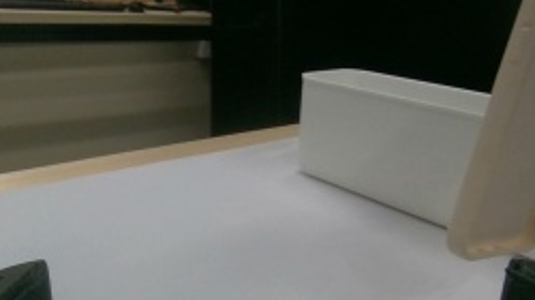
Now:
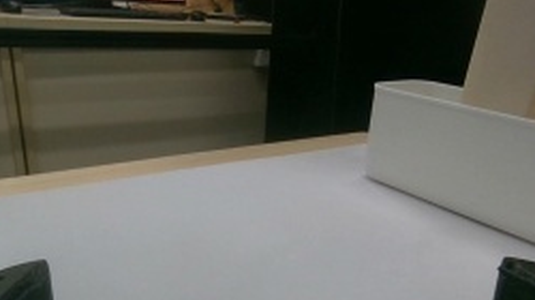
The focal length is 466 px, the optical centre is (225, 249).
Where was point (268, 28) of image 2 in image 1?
[208, 19]
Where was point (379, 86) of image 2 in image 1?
[309, 77]
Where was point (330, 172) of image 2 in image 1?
[263, 168]
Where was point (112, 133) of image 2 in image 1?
[51, 132]
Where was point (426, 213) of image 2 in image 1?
[361, 208]
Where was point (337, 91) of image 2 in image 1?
[280, 81]
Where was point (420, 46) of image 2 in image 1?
[359, 34]
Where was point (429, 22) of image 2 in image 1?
[366, 11]
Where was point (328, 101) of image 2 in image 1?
[272, 92]
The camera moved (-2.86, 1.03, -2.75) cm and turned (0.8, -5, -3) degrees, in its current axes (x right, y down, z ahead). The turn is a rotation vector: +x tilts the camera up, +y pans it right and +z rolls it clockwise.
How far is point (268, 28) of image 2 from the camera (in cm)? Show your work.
Match in image 1: (208, 19)
Lens distortion: small
With the camera's turn undone = (208, 19) rotated by (-0.8, 5, 3) degrees = (260, 27)
Shift in x = 260 - 268 = -8 px, too small to triangulate
Depth: about 137.1 cm
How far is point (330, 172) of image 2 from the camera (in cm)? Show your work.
Match in image 1: (263, 168)
Lens distortion: small
With the camera's turn undone = (263, 168) rotated by (-0.8, 5, 3) degrees = (308, 177)
Shift in x = 308 - 330 = -22 px
Pixels from centre = 308 - 225 = 83 px
Depth = (focal length * move right - pixels from centre * move ahead) / shift = (466 * (-2.86) - 83 * (-2.75)) / (-22) = (-1332.76 - (-228.25)) / (-22) = -1104.51 / (-22) = 50.2 cm
